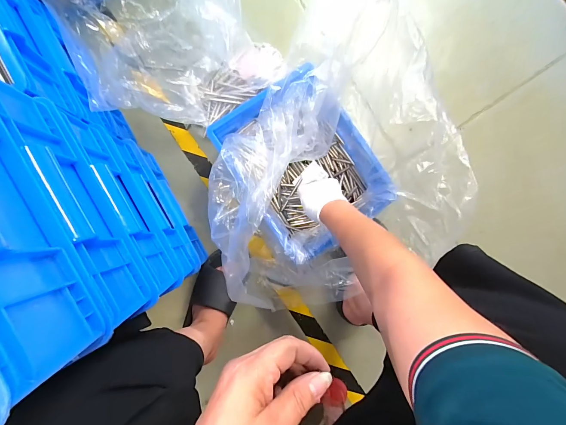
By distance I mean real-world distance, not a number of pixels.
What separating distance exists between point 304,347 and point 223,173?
0.36 m

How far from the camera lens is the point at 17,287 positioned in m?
0.20

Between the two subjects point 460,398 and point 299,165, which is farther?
point 299,165

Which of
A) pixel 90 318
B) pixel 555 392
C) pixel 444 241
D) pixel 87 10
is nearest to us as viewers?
pixel 555 392

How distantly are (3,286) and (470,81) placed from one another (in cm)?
93.3

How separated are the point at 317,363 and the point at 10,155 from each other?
0.34 m

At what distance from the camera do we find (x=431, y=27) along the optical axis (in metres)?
0.73

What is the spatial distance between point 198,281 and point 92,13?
2.040 feet

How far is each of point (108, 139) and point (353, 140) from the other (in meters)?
0.45

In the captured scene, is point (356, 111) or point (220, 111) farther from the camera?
point (220, 111)

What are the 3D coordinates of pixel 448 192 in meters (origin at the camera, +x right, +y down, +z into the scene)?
(0.305, -0.037, 0.504)

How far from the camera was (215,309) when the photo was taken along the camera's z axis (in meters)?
0.56

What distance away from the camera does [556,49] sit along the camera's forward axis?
67.7 cm

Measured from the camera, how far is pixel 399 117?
0.46 metres

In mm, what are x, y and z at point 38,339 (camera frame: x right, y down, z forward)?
(-176, 91, 198)

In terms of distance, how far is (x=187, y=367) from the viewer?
0.37 m

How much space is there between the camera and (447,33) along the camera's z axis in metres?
0.71

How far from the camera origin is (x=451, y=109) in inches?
28.85

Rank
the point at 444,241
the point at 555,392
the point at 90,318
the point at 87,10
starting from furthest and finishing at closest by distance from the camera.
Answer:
1. the point at 87,10
2. the point at 444,241
3. the point at 90,318
4. the point at 555,392

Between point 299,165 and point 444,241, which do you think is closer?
point 444,241

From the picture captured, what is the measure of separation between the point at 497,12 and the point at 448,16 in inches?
4.57

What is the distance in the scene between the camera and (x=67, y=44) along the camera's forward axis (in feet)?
1.78

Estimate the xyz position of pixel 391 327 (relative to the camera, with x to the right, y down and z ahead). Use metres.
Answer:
(0.112, 0.119, 0.283)
